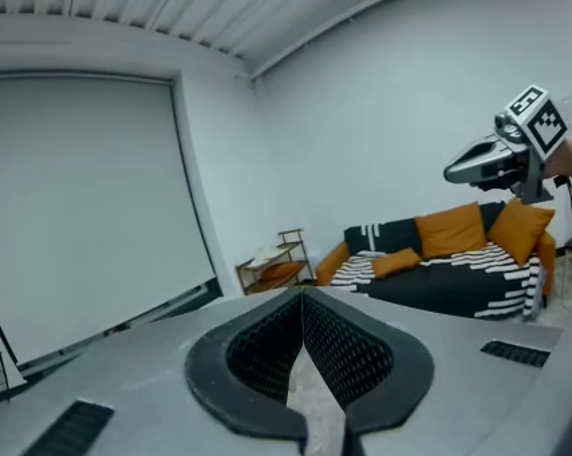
In this photo, of the point at (456, 141) and the point at (292, 161), the more distant one is the point at (292, 161).
Straight-line distance, the point at (165, 111) to the point at (426, 100): 2.36 m.
The camera sees the point at (286, 119) at a depth of 2.09 m.
